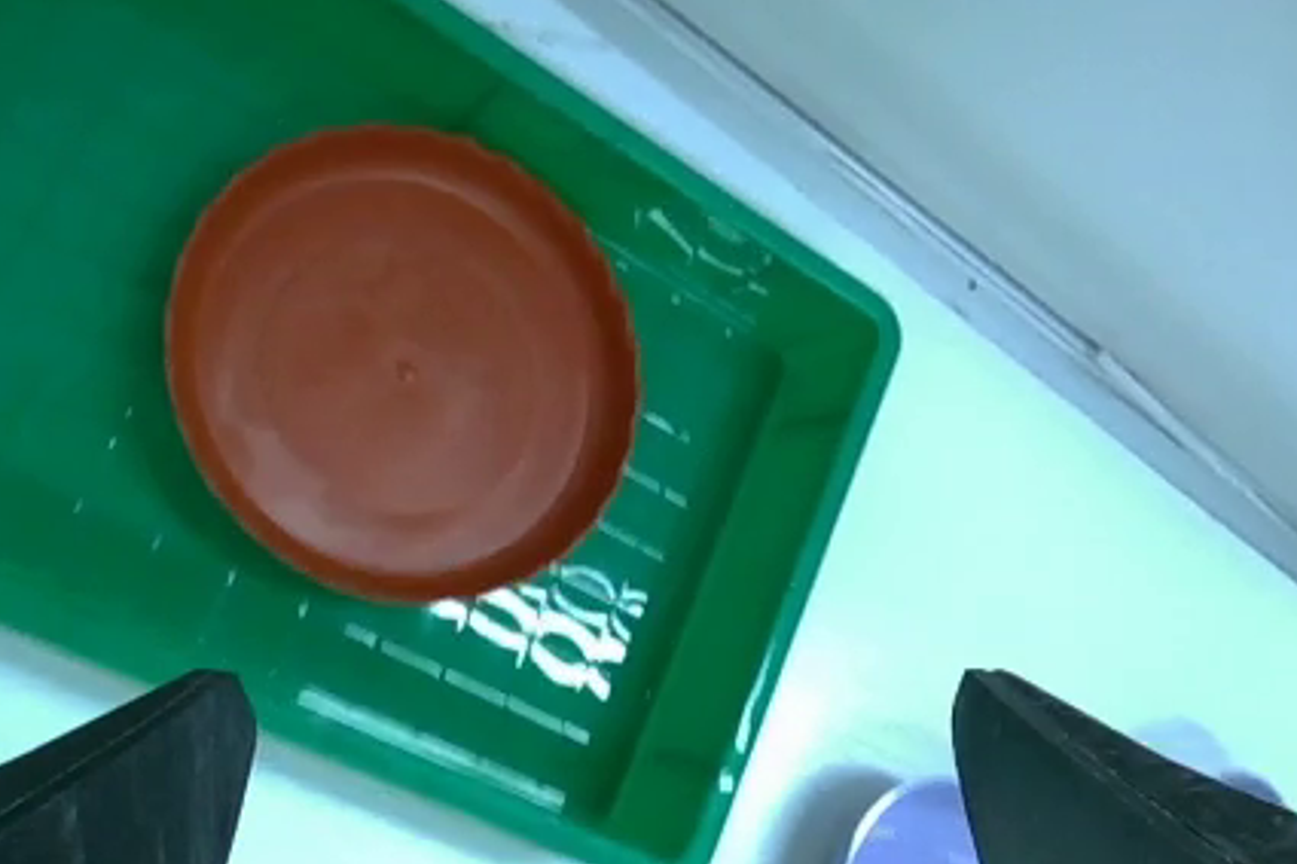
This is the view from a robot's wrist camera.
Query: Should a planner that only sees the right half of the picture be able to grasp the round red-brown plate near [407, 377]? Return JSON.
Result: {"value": "no"}
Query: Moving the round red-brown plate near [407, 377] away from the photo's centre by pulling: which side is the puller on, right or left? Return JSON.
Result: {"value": "left"}
